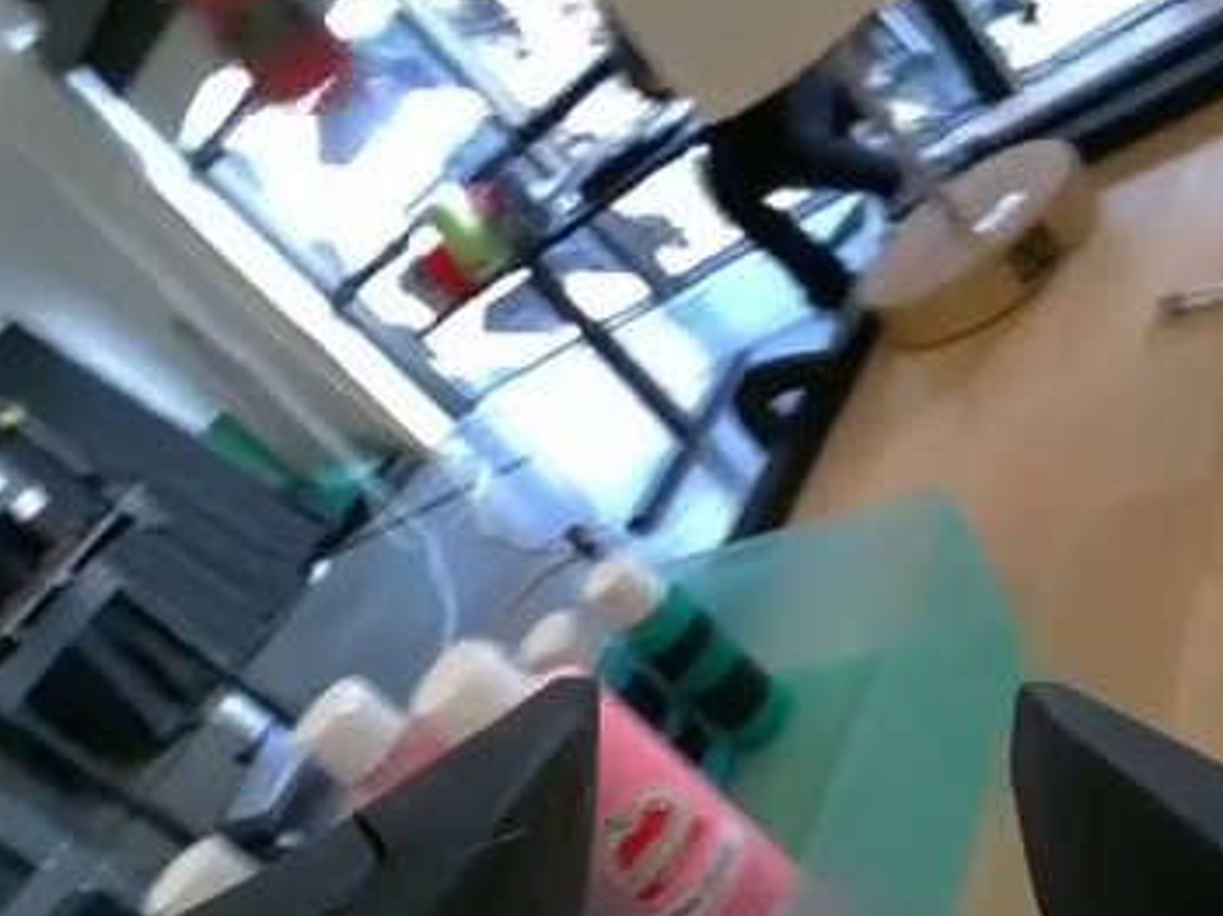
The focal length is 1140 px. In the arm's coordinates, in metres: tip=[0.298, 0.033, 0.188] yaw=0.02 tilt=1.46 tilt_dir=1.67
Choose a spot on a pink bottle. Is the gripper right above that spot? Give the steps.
Pink bottle: at (693, 872)
Going straight down, the gripper lands: below the image
Error right in the image ≈ -0.106 m
Error up in the image ≈ 0.146 m
Image right, in the arm's axes = (cos(yaw), sin(yaw)) = (cos(0.02), sin(0.02)) = (1.000, 0.020)
Image up, in the arm's axes = (-sin(yaw), cos(yaw)) = (-0.020, 1.000)
Move = error right × image right + error up × image up = -0.106 × (1.000, 0.020) + 0.146 × (-0.020, 1.000) = (-0.109, 0.144) m
Target = tip + move = (0.298, 0.033) + (-0.109, 0.144) = (0.189, 0.177) m
Distance to move = √((-0.109)² + 0.144²) = 0.181 m
Lined up (within 0.02 m)? 0.181 ≥ 0.02, so no
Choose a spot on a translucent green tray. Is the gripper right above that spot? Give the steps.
Translucent green tray: at (854, 596)
Going straight down, the gripper lands: below the image
Error right in the image ≈ -0.057 m
Error up in the image ≈ 0.297 m
Image right, in the arm's axes = (cos(yaw), sin(yaw)) = (cos(0.02), sin(0.02)) = (1.000, 0.020)
Image up, in the arm's axes = (-sin(yaw), cos(yaw)) = (-0.020, 1.000)
Move = error right × image right + error up × image up = -0.057 × (1.000, 0.020) + 0.297 × (-0.020, 1.000) = (-0.063, 0.296) m
Target = tip + move = (0.298, 0.033) + (-0.063, 0.296) = (0.235, 0.329) m
Distance to move = √((-0.063)² + 0.296²) = 0.303 m
Lined up (within 0.02 m)? 0.303 ≥ 0.02, so no
